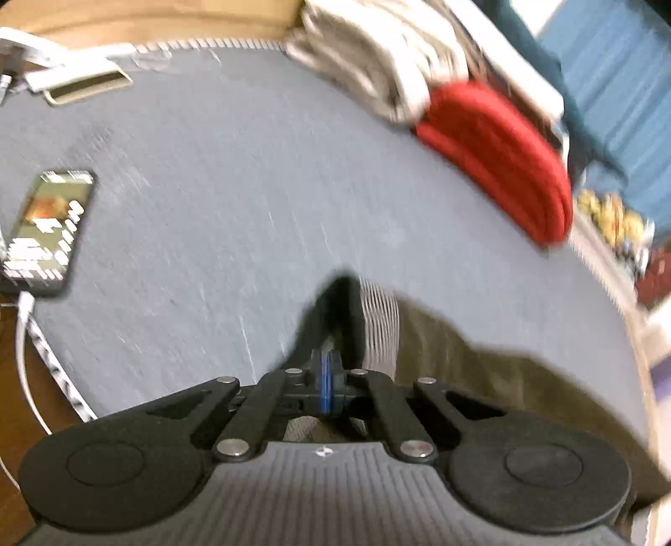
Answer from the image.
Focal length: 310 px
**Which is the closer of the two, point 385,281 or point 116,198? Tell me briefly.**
Closer: point 116,198

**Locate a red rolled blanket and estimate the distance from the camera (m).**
498,155, 0.738 m

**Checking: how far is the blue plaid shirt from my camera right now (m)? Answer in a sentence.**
I can't answer that: there isn't a blue plaid shirt in the photo.

